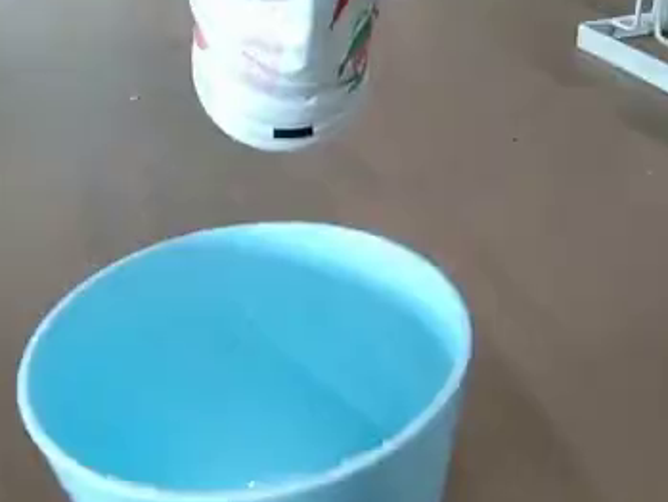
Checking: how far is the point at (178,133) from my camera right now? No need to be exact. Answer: 44 centimeters
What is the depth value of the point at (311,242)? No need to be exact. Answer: 15 centimeters
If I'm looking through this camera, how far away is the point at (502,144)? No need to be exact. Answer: 39 centimeters
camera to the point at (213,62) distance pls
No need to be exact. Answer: 20 centimeters
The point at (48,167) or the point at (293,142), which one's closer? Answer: The point at (293,142)
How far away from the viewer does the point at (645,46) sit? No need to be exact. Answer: 48 centimeters
